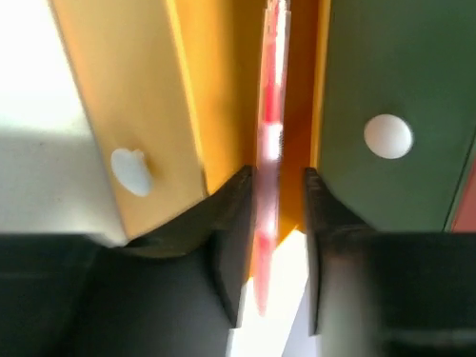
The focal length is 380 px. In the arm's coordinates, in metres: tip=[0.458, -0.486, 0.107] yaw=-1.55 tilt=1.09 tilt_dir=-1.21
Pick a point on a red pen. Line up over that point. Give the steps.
Red pen: pixel (271, 109)
Where the gripper would land: (276, 173)
Offset right in the image ≈ 0.007 m
Offset up in the image ≈ 0.025 m
Image right, in the arm's axes = (cos(yaw), sin(yaw)) = (cos(-1.55), sin(-1.55)) = (0.021, -1.000)
Image up, in the arm's axes = (-sin(yaw), cos(yaw)) = (1.000, 0.021)
Move = offset right * image right + offset up * image up = 0.007 * (0.021, -1.000) + 0.025 * (1.000, 0.021) = (0.025, -0.006) m
Target = tip + move = (0.458, -0.486) + (0.025, -0.006) = (0.483, -0.492) m
Distance to move = sqrt(0.025^2 + (-0.006)^2) = 0.026 m
Lined up before moving (within 0.02 m)? 0.026 >= 0.02, so no
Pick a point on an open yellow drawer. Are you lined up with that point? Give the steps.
Open yellow drawer: pixel (175, 71)
Where the gripper would land: (276, 173)
Offset right in the image ≈ -0.023 m
Offset up in the image ≈ 0.048 m
Image right, in the arm's axes = (cos(yaw), sin(yaw)) = (cos(-1.55), sin(-1.55)) = (0.021, -1.000)
Image up, in the arm's axes = (-sin(yaw), cos(yaw)) = (1.000, 0.021)
Move = offset right * image right + offset up * image up = -0.023 * (0.021, -1.000) + 0.048 * (1.000, 0.021) = (0.048, 0.024) m
Target = tip + move = (0.458, -0.486) + (0.048, 0.024) = (0.506, -0.462) m
Distance to move = sqrt(0.048^2 + 0.024^2) = 0.054 m
Lined up (within 0.02 m)? 0.054 >= 0.02, so no
